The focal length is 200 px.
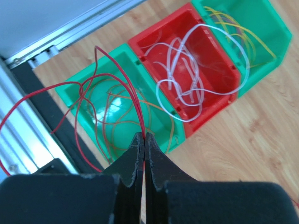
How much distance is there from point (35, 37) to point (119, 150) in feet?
0.867

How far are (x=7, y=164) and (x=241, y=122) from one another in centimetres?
42.6

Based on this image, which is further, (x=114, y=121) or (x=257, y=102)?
(x=257, y=102)

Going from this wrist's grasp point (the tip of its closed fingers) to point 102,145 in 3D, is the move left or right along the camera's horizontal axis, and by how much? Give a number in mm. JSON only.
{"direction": "left", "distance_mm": 61}

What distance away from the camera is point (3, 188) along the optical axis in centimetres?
3.1

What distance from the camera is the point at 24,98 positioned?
0.997 feet

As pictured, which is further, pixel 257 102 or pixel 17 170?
pixel 257 102

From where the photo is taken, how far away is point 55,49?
0.368 meters

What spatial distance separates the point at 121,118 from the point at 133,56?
0.384 ft

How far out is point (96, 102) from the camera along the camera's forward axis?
1.164ft

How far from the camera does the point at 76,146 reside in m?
0.355

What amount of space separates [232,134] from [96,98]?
0.268m

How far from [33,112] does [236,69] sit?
1.115 ft

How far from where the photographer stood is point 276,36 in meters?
0.357

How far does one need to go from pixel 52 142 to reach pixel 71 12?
24.4cm

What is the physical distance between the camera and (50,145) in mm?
337

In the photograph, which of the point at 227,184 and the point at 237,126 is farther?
the point at 237,126

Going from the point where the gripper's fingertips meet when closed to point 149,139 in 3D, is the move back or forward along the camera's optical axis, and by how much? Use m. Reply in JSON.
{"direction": "back", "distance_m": 0.018}

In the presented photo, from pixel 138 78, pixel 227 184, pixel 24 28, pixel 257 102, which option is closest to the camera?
pixel 227 184

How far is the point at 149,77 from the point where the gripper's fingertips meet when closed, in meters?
0.162

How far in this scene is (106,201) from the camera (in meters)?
0.031

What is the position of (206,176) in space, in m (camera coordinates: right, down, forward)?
(0.108, 0.122, 0.381)

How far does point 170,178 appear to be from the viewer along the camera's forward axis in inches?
2.85

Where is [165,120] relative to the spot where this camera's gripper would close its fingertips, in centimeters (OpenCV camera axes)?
(3.0, -0.5, 19.6)

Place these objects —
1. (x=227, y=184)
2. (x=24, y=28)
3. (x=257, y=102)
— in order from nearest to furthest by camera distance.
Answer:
(x=227, y=184), (x=24, y=28), (x=257, y=102)

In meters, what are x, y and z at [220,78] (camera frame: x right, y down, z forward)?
(0.124, -0.058, 0.357)

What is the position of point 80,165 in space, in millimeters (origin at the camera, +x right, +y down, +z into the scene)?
(-124, 95, 357)
